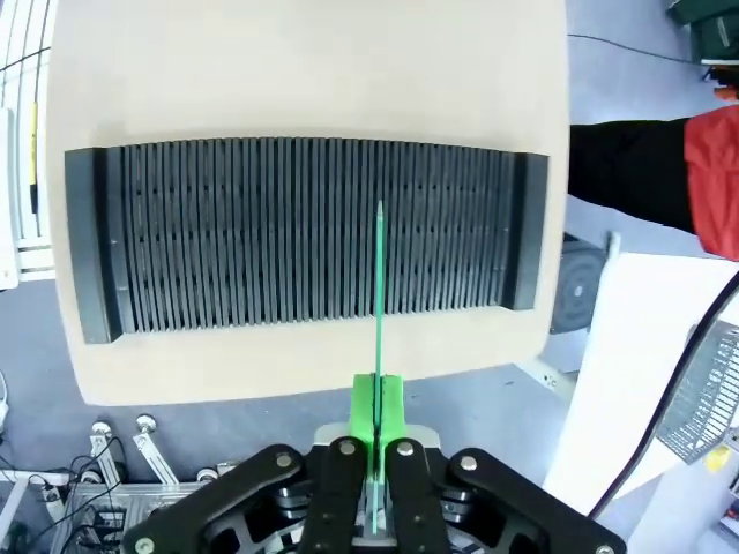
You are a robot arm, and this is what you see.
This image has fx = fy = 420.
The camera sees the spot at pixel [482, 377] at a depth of 171.8 cm.
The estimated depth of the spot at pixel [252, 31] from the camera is 33.0 cm.
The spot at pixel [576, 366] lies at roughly 181.4 cm from the camera.
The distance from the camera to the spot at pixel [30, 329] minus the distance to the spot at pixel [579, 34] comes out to -27.3 cm.
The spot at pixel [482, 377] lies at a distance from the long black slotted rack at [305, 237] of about 150.7 cm.
